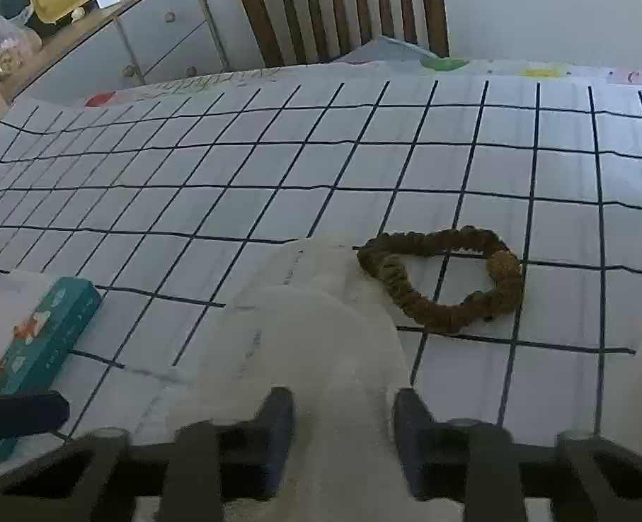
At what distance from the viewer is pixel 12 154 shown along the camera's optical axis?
51.1 cm

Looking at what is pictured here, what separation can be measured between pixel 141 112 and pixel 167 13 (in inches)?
25.37

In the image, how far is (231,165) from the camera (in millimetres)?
362

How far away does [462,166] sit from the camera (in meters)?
0.298

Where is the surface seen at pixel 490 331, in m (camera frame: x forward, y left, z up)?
(0.216, -0.072, -0.030)

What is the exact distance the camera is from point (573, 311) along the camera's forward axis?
0.211m

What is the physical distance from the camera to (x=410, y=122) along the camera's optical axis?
34.3cm

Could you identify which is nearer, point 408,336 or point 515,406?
point 515,406

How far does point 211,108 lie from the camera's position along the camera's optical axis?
17.23 inches

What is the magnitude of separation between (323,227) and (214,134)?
0.161 meters

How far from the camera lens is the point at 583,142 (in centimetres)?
28.8

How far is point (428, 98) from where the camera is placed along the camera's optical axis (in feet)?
1.186

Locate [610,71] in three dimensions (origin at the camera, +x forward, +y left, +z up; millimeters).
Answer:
(342, -220, 147)

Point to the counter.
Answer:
(569, 149)

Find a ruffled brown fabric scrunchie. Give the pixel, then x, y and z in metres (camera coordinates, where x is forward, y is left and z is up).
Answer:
[445, 278], at (0.241, -0.058, -0.008)

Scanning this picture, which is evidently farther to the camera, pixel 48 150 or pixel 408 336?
pixel 48 150

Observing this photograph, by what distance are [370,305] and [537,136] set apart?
16.4cm

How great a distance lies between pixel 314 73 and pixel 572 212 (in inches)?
10.56

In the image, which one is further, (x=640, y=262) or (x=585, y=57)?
(x=585, y=57)

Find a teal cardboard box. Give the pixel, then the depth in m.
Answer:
[48, 343], 0.255 m
